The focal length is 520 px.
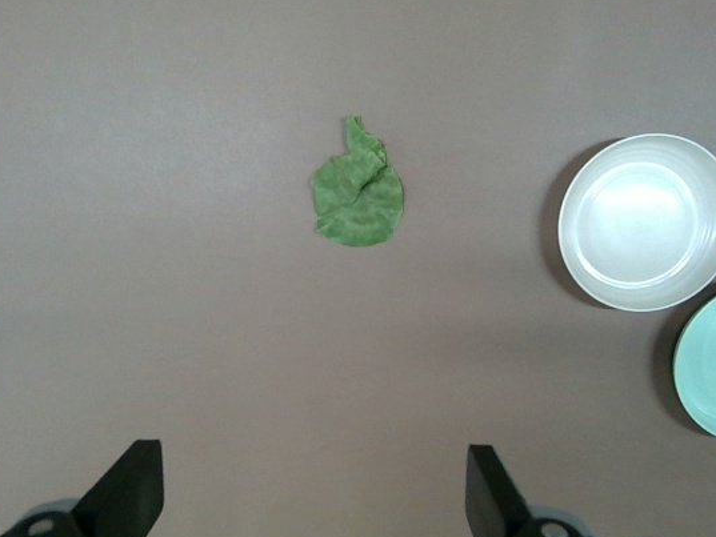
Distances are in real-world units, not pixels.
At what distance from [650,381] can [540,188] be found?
27.1cm

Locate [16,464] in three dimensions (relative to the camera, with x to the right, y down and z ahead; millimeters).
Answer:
(-434, 249, 640)

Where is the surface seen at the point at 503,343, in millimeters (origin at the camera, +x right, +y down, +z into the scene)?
(173, 89, 618)

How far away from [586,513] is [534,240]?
35.3cm

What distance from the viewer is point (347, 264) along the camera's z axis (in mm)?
606

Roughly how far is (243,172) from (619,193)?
42.7 centimetres

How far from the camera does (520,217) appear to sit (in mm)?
599

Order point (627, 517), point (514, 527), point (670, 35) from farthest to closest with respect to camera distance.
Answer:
point (627, 517) > point (670, 35) > point (514, 527)

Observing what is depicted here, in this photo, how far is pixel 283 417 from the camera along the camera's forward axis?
0.631m

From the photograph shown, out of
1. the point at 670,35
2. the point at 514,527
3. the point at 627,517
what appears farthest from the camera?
the point at 627,517

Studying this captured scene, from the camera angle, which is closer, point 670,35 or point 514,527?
point 514,527

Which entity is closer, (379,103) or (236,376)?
(379,103)

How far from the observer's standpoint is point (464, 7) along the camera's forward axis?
0.568 m

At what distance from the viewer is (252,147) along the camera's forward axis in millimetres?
588

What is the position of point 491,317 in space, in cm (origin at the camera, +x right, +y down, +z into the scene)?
(15.8, 5.8, 61.4)

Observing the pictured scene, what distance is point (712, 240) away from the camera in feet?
1.921

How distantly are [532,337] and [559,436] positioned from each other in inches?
5.14

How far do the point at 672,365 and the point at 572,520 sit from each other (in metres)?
0.229

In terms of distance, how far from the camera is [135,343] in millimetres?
619

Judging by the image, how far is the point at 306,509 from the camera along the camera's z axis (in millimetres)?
646

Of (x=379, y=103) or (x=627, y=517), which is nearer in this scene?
(x=379, y=103)

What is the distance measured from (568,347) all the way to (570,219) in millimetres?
154

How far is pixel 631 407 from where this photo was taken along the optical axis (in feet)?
2.060
